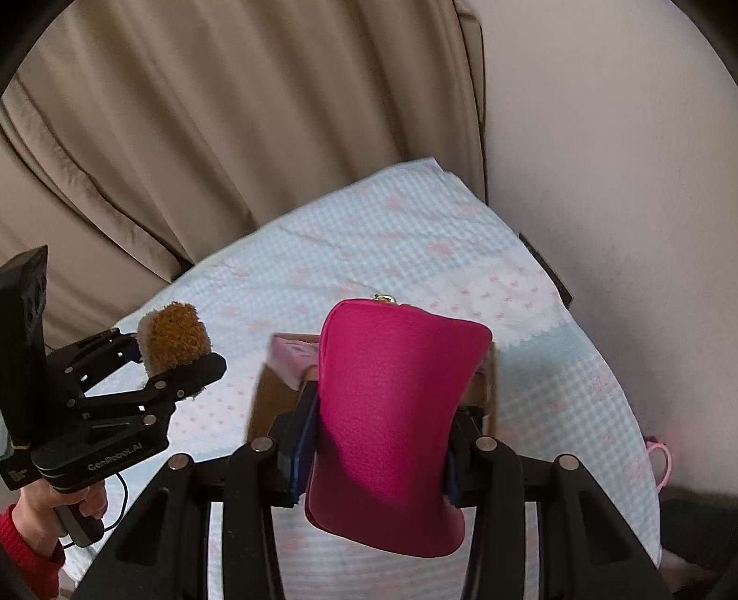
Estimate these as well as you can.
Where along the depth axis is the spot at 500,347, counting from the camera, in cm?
39.2 centimetres

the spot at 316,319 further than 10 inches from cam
yes

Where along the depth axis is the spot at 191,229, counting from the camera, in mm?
717 millimetres

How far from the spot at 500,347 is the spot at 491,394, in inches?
5.5 inches

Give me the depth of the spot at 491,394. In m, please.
0.273 metres

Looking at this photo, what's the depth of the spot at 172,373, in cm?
12.8 centimetres

